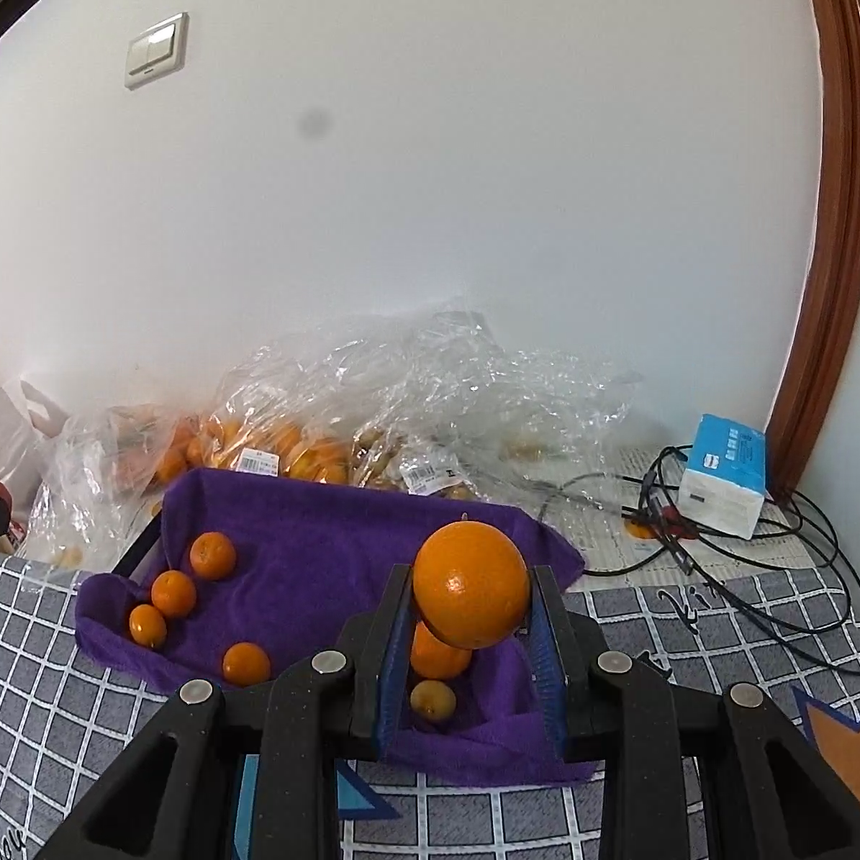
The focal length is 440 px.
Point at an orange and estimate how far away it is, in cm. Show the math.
Pixel: (468, 574)
Edges: (445, 525), (496, 643)
Span in the image = √((496 - 445)² + (643 - 525)²) = 129 px
Physical span ≈ 3.2 cm
Distance = focal length · physical span / span in the image = 440 · 3.2 / 129 = 10.9 cm
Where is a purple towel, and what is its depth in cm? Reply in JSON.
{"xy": [320, 552], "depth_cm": 35.1}
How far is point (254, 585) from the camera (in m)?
0.316
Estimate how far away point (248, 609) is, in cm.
29.6
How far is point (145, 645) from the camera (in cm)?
23.8
